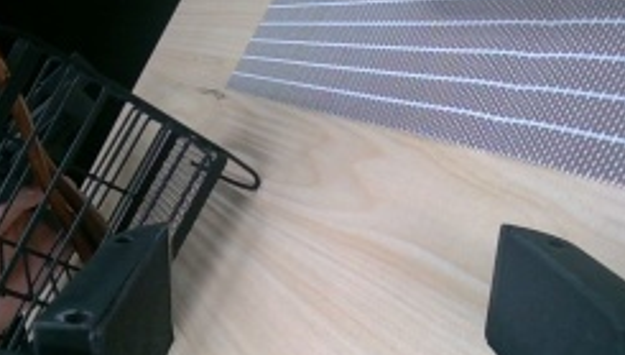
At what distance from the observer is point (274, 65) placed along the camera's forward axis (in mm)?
346

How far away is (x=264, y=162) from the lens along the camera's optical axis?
1.003 ft

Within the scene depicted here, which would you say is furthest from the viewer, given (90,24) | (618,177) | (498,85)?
(90,24)

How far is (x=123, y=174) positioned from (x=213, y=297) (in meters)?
0.226

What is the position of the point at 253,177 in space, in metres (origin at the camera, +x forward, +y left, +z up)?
(0.308, 0.033, 0.000)

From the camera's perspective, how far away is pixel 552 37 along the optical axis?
0.657 feet

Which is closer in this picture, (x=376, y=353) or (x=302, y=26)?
(x=376, y=353)

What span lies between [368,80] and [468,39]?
5.3 centimetres

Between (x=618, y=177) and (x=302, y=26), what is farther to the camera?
(x=302, y=26)

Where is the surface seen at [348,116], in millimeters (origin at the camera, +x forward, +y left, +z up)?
(266, -16, 28)

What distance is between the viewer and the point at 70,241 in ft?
0.909

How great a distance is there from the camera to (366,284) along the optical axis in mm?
212

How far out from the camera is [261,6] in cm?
40.1

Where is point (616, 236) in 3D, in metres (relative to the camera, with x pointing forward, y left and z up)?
(0.155, -0.082, -0.016)

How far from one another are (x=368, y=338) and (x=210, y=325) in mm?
106

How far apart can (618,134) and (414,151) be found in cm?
7.5

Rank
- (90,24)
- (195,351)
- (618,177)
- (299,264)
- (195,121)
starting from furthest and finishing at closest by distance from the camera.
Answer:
(90,24) → (195,121) → (195,351) → (299,264) → (618,177)

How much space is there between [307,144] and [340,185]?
42 mm

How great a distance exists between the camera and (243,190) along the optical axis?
309 mm

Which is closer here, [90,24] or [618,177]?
[618,177]

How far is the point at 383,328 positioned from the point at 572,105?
9.6 cm

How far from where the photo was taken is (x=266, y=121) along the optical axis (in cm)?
32.4

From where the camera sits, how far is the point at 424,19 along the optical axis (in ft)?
0.844
